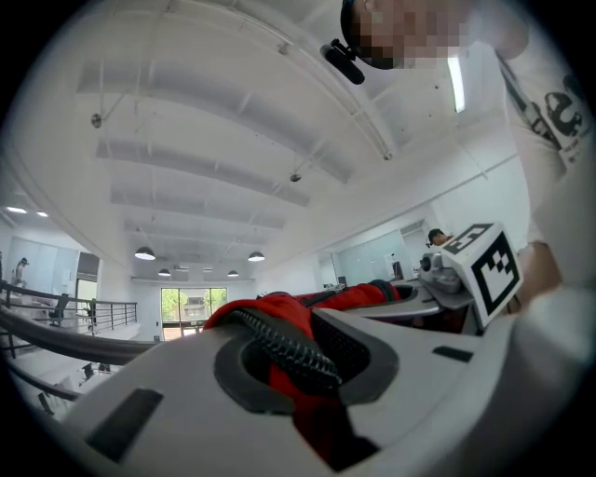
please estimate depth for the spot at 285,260 Estimated at 5483 millimeters.
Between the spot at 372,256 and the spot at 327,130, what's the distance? Just about 4433 millimeters.
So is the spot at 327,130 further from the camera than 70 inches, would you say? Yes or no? Yes
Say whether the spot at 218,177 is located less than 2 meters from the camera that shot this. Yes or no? No
